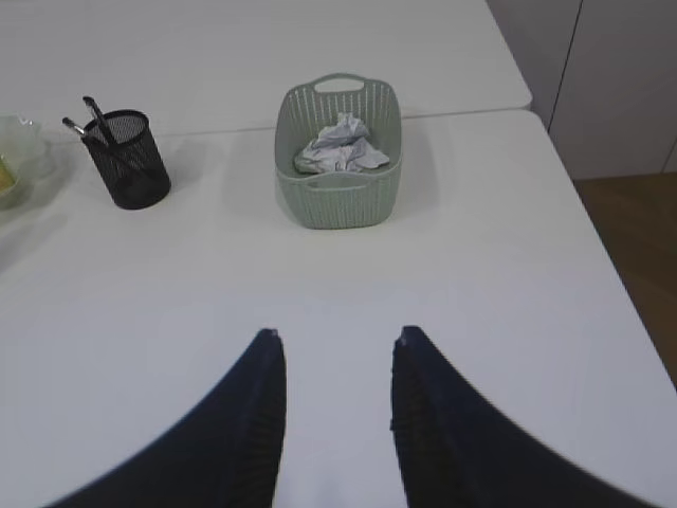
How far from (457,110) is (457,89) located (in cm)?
5.9

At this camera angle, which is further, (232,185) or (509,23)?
(509,23)

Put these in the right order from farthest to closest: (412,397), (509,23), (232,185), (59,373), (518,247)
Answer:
(509,23) → (232,185) → (518,247) → (59,373) → (412,397)

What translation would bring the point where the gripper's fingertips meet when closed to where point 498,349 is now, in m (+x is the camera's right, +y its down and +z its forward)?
(0.158, 0.089, 0.394)

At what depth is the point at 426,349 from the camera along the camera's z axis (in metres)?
0.104

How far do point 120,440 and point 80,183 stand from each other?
0.411 meters

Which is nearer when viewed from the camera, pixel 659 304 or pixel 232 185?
pixel 232 185

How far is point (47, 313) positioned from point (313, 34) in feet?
2.290

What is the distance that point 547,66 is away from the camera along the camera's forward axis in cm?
139.1

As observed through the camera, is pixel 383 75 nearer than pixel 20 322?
No

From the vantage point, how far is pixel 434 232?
631 mm

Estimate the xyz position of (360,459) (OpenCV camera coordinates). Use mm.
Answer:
(17, 195, 452)

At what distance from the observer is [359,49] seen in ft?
3.152

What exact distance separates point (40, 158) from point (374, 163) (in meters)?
0.479

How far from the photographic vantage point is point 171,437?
75 mm

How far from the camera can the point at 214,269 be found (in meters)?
0.617

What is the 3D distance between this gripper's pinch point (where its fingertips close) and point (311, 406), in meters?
0.394

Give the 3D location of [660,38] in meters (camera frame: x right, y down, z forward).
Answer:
(0.822, -0.503, 1.342)

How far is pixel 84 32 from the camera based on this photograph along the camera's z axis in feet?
3.598

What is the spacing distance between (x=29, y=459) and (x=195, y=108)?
1.869ft

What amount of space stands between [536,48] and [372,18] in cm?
54.3

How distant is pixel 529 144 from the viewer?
2.404 feet

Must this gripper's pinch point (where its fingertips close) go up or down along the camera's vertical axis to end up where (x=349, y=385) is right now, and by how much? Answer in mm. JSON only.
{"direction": "down", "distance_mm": 120}

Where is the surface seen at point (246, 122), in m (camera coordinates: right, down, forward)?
(-0.148, -0.178, 0.825)

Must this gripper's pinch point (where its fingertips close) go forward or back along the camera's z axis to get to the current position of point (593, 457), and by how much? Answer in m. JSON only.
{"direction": "forward", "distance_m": 0.318}

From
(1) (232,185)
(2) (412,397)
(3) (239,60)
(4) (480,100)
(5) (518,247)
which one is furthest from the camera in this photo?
(3) (239,60)

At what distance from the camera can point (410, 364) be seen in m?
0.097
